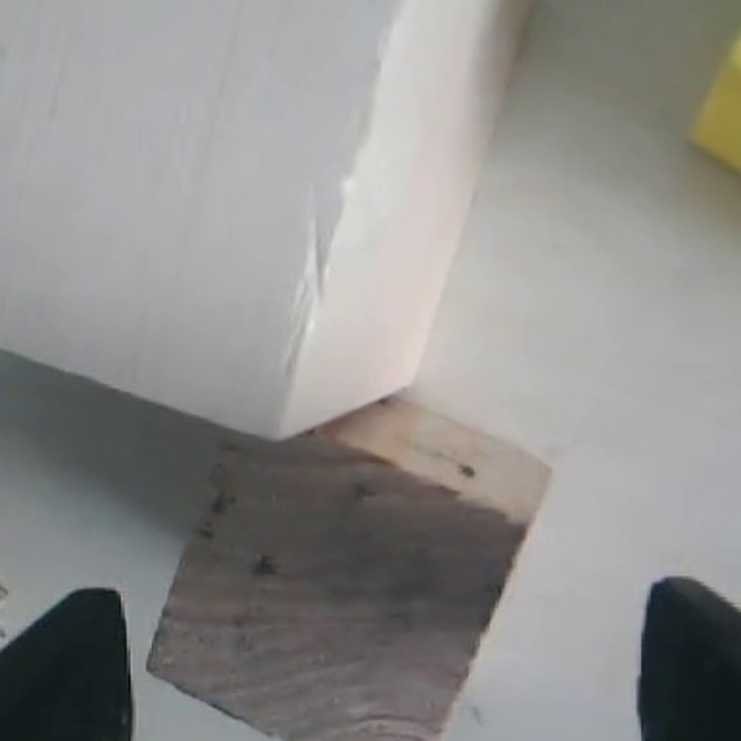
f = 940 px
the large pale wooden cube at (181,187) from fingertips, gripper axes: 2.4 cm to the left; 5.7 cm up; 1.3 cm forward
